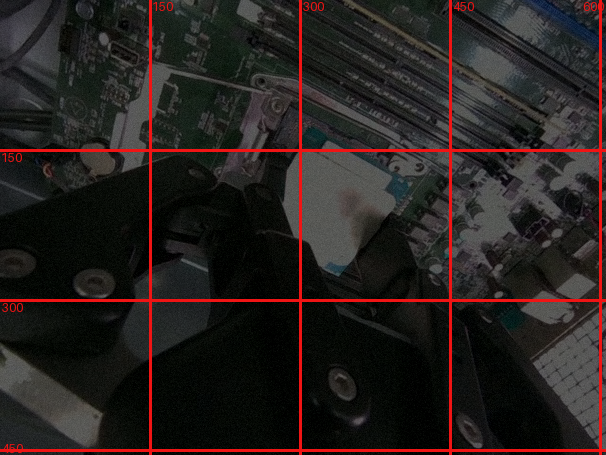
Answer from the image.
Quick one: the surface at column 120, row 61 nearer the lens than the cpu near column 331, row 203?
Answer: no
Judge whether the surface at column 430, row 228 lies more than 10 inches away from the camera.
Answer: no
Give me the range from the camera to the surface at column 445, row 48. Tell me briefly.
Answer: Somewhere near 6.7 inches.
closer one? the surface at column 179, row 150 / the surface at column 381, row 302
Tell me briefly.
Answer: The surface at column 381, row 302 is closer.
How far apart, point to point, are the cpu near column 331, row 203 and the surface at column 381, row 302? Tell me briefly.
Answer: Around 1.6 inches, point to point.
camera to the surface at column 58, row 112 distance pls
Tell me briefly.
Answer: About 8.0 inches.
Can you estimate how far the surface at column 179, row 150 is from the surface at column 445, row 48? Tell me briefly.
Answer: That's roughly 5.7 inches.
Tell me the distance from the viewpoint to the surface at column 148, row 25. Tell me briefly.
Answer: Looks like 7.0 inches.
